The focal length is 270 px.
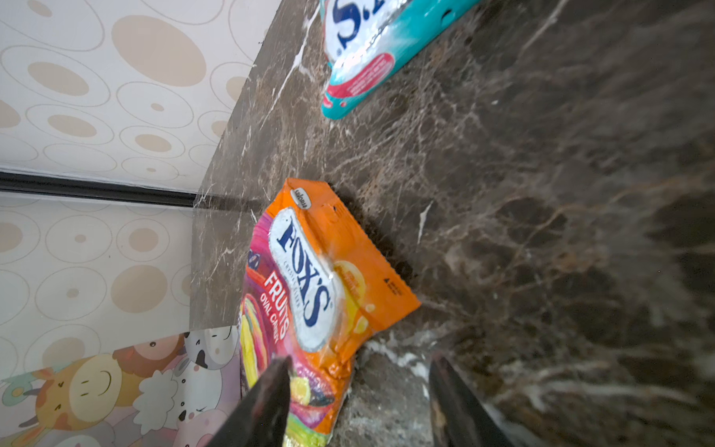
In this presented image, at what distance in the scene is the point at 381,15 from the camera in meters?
0.098

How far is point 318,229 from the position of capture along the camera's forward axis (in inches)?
5.81

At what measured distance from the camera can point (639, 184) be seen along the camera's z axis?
0.066 m

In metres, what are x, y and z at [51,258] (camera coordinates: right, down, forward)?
(-0.649, 0.069, 0.565)

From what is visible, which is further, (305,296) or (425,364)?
(305,296)

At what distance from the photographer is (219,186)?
0.455 m

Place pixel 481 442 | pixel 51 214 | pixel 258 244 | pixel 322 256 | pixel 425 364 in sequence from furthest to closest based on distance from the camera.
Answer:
pixel 51 214
pixel 258 244
pixel 322 256
pixel 425 364
pixel 481 442

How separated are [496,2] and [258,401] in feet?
0.478

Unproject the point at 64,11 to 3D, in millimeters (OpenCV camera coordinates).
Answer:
(-336, -227, 302)

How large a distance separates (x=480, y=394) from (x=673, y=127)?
0.090 m

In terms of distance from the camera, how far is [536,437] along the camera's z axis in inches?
3.15

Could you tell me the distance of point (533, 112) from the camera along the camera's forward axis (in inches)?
3.35

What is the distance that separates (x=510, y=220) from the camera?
0.089 meters

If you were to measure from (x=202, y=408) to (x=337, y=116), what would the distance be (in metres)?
0.297

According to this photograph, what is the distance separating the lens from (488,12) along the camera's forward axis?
9.8cm

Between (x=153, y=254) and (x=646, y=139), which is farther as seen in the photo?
(x=153, y=254)

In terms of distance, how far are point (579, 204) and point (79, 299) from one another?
842 mm

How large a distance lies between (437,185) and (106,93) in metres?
0.546

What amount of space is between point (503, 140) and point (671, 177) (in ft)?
0.137

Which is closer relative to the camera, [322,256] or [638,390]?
[638,390]

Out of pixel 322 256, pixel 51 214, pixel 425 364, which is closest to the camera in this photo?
pixel 425 364

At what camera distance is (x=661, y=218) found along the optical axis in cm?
6.3

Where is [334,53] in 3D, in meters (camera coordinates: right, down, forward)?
(-0.010, -0.069, 0.114)
